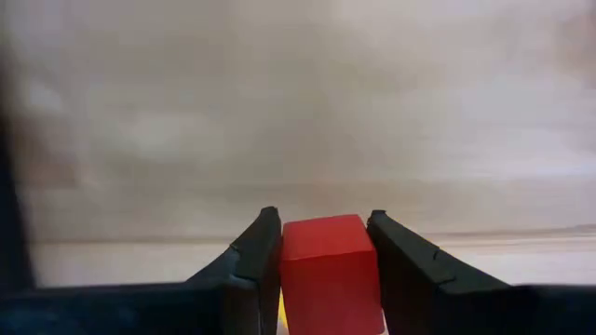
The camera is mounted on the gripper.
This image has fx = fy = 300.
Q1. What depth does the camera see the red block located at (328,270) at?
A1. Around 87 mm

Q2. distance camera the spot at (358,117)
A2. Around 156 mm

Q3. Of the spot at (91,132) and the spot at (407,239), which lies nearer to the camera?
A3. The spot at (407,239)

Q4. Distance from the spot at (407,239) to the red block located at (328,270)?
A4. Around 24 mm

